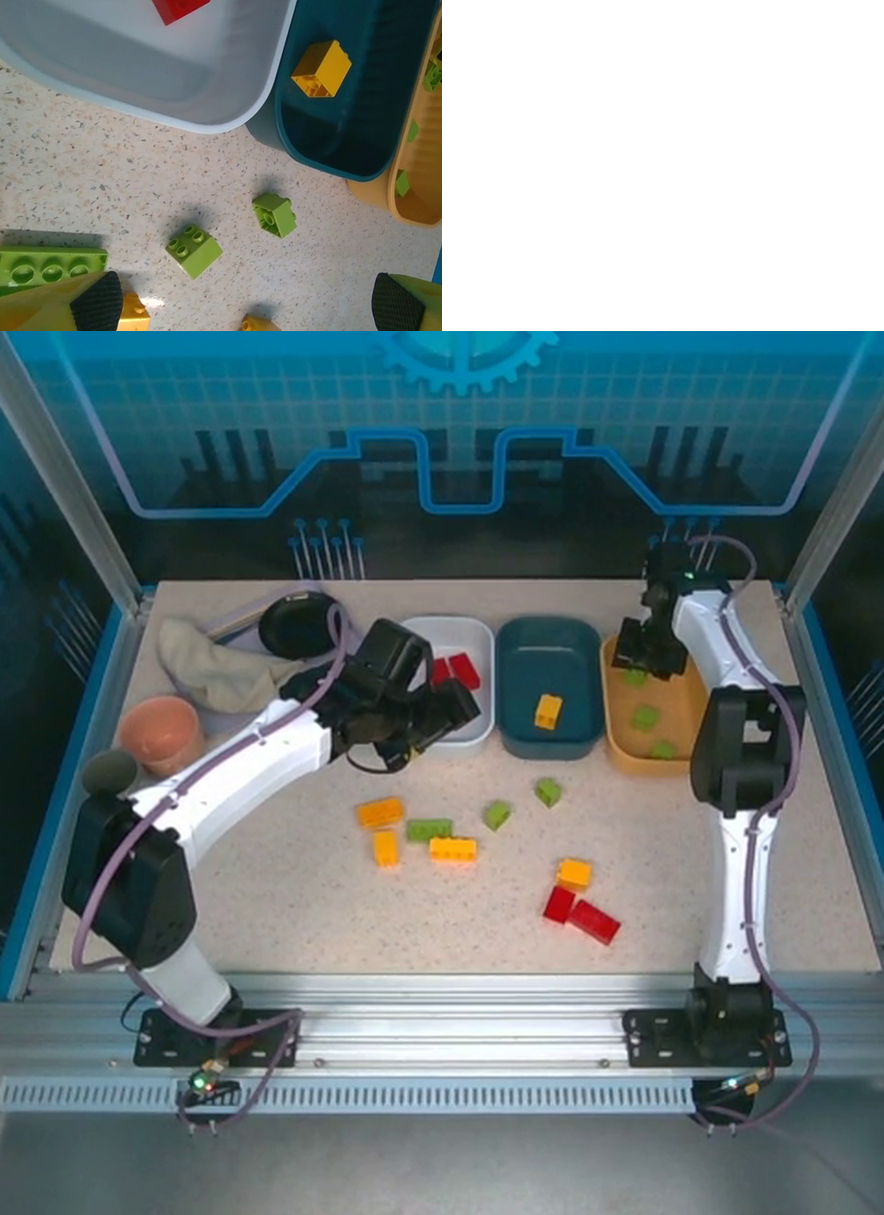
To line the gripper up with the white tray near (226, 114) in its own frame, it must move 1 centimetre up.
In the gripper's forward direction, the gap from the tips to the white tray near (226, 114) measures 13 centimetres.
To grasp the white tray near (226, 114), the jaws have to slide left.
